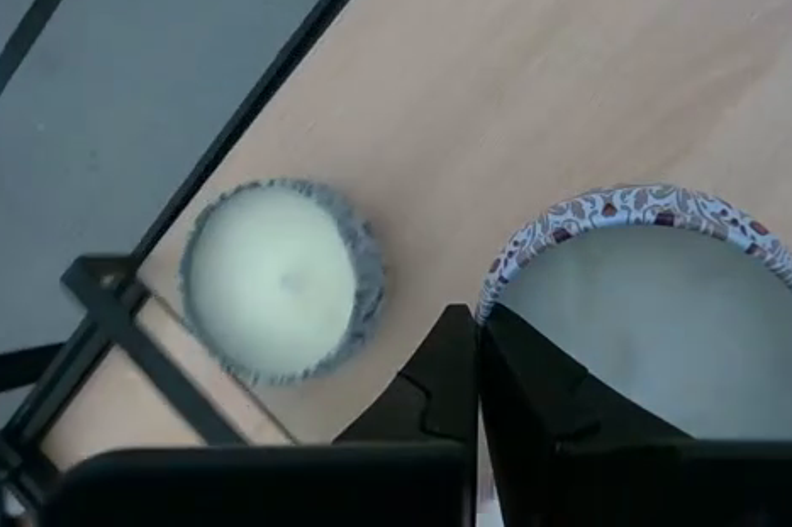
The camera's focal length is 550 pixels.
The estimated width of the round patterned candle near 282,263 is 6.2cm.
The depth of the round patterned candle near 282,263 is 16.0cm.
